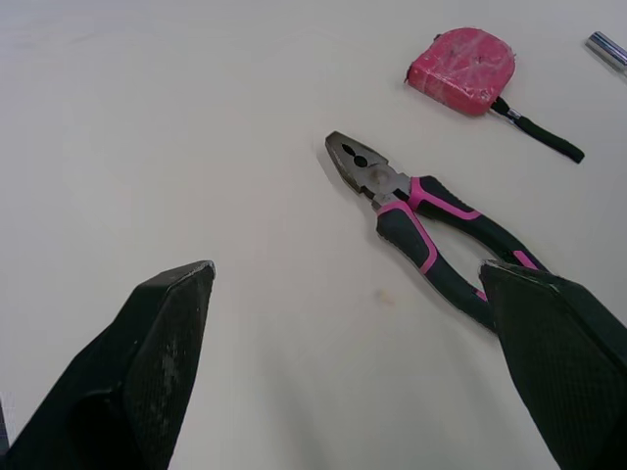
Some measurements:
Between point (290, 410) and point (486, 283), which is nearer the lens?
point (486, 283)
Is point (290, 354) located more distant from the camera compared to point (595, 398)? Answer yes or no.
Yes
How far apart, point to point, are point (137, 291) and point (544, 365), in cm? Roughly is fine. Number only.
8
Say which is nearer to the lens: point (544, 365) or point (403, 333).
point (544, 365)
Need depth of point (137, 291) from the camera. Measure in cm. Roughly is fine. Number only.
7
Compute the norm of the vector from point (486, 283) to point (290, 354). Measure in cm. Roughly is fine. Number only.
13
